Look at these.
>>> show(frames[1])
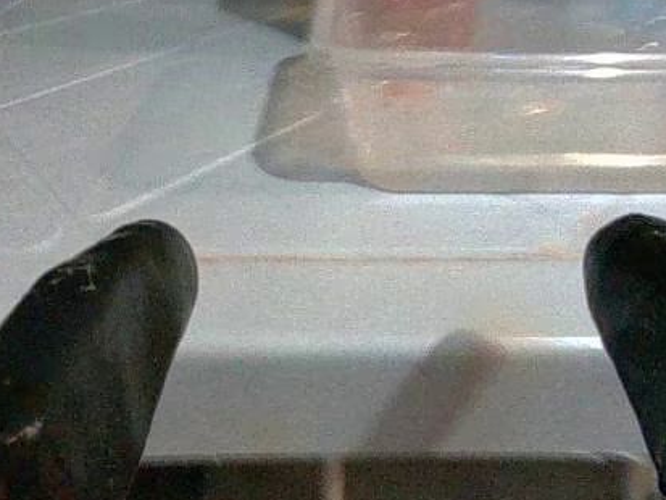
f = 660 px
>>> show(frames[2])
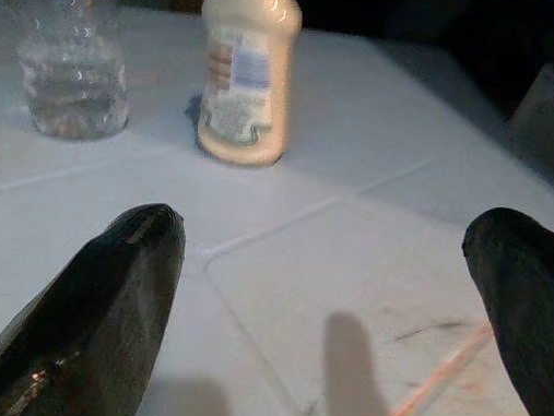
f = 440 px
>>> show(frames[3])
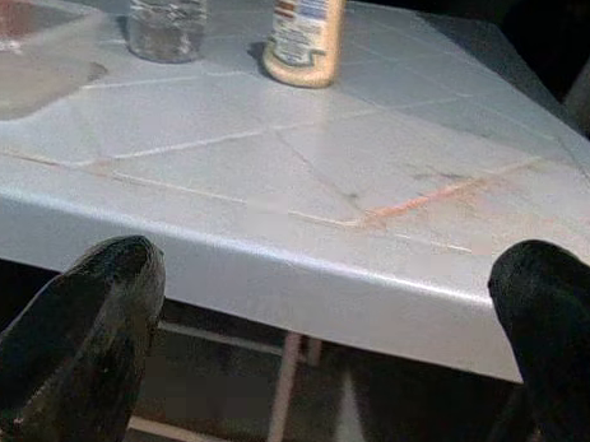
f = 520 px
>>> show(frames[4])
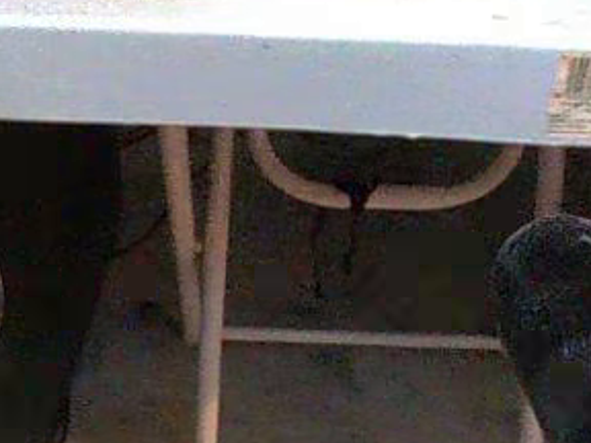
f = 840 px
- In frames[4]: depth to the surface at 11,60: 299 mm.
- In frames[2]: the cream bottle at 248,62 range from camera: 243 mm.
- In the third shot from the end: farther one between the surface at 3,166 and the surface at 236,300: The surface at 3,166.
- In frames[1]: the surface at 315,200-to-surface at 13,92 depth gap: 89 mm.
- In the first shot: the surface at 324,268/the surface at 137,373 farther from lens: The surface at 324,268.
